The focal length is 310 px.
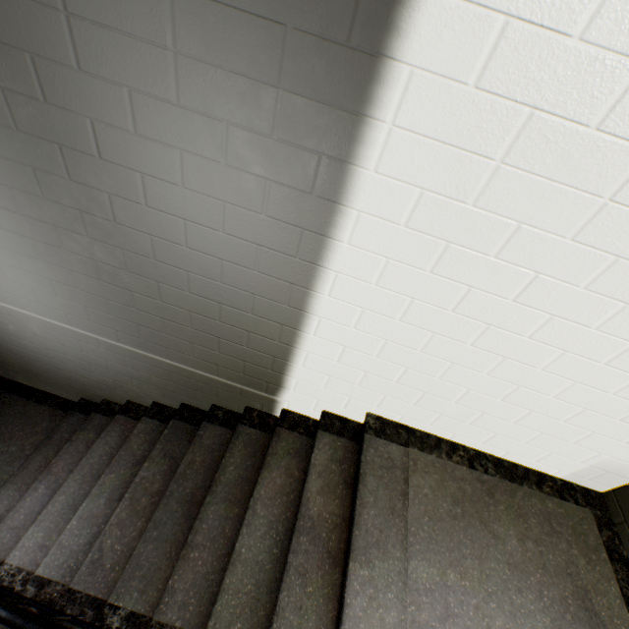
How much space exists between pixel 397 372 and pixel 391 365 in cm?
8

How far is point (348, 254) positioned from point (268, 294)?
535 millimetres

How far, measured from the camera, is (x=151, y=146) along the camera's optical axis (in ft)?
4.43

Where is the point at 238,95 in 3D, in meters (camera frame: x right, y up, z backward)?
(-0.28, 0.80, -1.15)

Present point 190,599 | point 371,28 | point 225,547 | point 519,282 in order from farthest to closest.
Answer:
1. point 225,547
2. point 190,599
3. point 519,282
4. point 371,28

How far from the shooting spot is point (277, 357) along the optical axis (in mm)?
2139

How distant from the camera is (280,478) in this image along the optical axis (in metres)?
2.20

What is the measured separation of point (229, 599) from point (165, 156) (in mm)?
2277

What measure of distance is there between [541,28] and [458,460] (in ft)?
7.56

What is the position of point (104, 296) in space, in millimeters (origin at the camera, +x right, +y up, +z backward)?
(-1419, 123, -2127)

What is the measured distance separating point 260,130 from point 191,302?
3.73 ft

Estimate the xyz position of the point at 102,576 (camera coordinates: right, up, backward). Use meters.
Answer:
(-1.37, -1.69, -2.04)

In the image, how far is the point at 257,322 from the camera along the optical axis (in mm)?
1952

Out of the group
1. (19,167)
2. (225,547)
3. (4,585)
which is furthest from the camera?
(4,585)

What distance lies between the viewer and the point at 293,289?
1703 millimetres

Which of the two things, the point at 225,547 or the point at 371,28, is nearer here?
the point at 371,28

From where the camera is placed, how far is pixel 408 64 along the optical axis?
98 centimetres

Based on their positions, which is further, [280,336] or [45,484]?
[45,484]

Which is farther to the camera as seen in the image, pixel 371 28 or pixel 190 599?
pixel 190 599

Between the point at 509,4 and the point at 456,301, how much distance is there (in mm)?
1034

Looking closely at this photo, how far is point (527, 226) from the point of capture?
1.22 metres

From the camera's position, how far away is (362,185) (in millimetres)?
1257

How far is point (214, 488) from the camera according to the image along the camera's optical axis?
2.21 m
